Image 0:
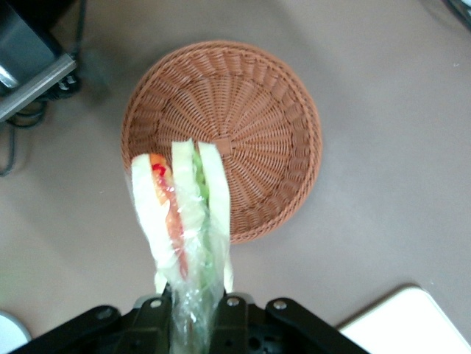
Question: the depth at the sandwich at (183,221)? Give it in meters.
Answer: 0.150 meters.

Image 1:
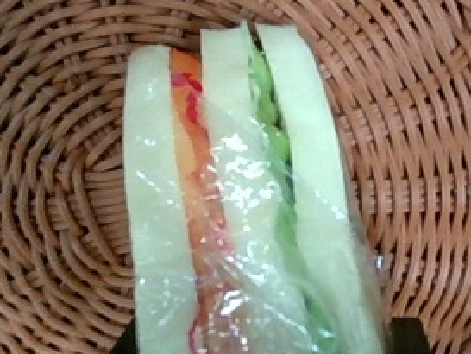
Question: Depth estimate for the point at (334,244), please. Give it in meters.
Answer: 0.146 meters.

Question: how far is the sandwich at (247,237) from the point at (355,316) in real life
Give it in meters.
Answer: 0.028 meters.

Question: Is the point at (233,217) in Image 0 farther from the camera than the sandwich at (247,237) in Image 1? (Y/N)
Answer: Y.

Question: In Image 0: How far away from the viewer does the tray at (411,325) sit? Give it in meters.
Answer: 0.507 meters.

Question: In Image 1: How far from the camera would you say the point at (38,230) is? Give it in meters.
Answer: 0.212 meters.

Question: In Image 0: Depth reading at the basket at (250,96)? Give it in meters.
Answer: 0.432 meters.

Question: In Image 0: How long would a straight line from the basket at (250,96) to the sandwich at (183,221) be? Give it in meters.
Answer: 0.323 meters.

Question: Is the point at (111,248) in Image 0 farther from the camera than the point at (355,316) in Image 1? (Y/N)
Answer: Y.

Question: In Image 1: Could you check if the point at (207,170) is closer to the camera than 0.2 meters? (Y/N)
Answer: Y.

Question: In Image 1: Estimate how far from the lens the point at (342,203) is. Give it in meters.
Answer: 0.151 meters.

